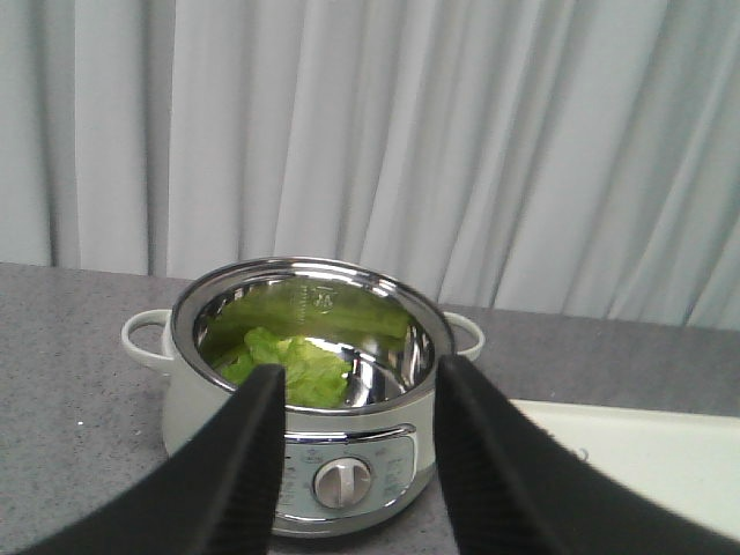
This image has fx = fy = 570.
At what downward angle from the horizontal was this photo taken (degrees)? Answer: 25
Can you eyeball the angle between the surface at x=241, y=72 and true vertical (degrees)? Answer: 1
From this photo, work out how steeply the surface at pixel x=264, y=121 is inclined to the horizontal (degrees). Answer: 88
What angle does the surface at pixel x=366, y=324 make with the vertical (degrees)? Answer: 9
